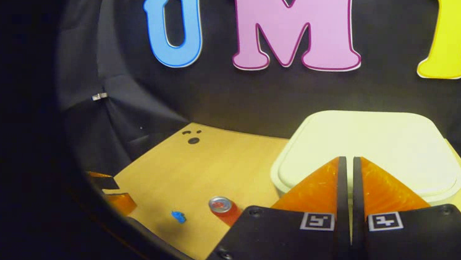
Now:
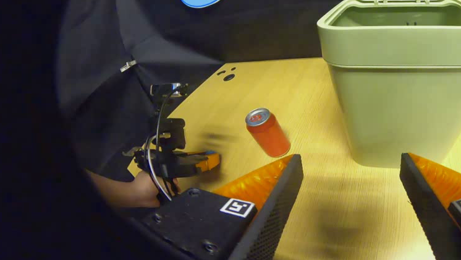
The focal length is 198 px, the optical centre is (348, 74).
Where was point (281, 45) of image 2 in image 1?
[246, 122]
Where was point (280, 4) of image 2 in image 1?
[248, 85]
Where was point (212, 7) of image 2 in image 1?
[180, 70]
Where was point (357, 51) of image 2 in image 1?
hidden
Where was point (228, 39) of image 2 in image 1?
[195, 104]
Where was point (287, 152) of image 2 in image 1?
hidden
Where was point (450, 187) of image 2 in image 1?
on the gripper
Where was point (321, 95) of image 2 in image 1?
hidden
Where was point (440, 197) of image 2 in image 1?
on the gripper
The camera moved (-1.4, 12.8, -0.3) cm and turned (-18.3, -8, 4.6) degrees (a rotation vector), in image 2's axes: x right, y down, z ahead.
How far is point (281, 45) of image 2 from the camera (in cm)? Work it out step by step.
Match in image 1: (246, 122)
Lens distortion: too large to triangulate
Depth by eye ≈ 69.9 cm
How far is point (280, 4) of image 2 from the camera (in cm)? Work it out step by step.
Match in image 1: (248, 85)
Lens distortion: too large to triangulate
Depth by eye ≈ 56.4 cm
